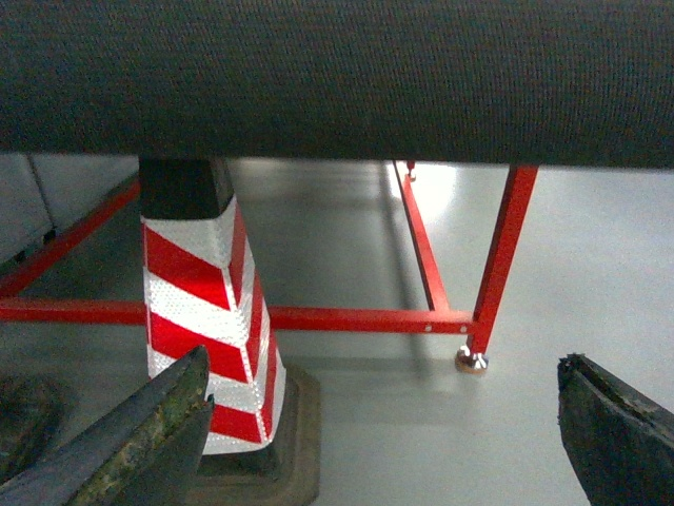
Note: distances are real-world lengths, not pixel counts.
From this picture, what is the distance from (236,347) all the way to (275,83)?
534mm

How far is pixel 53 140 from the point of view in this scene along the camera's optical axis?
16.0 cm

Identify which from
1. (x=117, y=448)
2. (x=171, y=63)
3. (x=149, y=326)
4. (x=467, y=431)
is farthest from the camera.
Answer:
(x=467, y=431)

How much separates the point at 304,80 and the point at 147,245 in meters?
0.478

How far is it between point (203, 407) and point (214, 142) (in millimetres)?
103

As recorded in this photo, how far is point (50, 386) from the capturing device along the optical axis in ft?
2.980

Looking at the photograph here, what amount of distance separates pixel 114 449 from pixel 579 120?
163mm

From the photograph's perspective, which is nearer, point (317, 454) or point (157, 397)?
point (157, 397)

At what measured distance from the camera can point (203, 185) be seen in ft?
1.711

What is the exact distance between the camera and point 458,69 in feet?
0.441

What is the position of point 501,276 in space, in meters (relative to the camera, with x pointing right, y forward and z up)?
(0.321, 0.862, -0.034)

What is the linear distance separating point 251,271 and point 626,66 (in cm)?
59.5

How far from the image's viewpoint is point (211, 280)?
57.0 centimetres

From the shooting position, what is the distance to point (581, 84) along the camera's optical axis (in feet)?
0.447

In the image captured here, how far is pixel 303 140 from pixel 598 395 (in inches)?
4.85

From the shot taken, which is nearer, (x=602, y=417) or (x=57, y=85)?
(x=602, y=417)

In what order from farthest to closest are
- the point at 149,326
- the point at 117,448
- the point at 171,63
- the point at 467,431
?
the point at 467,431 → the point at 149,326 → the point at 171,63 → the point at 117,448

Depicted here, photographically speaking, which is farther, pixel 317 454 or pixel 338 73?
pixel 317 454

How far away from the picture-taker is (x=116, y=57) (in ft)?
0.437

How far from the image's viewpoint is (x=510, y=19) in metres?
0.126

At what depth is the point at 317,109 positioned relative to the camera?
14.5cm

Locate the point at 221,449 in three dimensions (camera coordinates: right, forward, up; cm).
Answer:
(-20.2, 68.7, -31.2)

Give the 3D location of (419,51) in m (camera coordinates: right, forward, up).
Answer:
(0.023, 0.130, 0.065)
